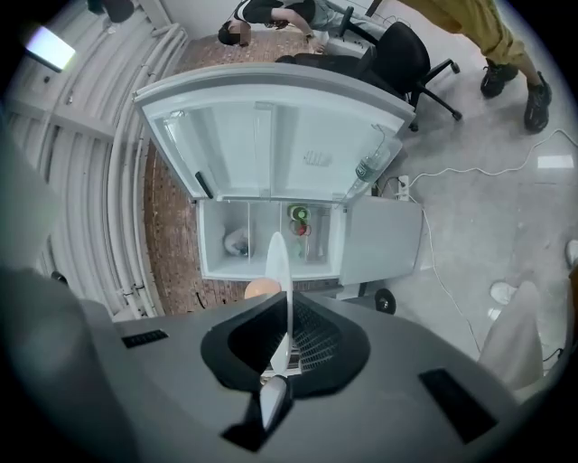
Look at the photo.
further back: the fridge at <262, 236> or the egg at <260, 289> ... The fridge
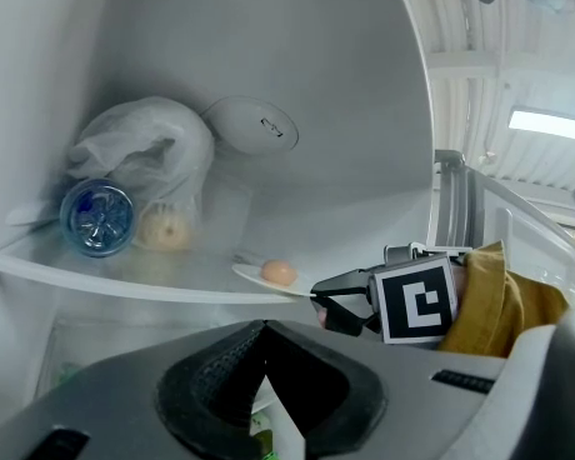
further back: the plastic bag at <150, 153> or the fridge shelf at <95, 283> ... The plastic bag
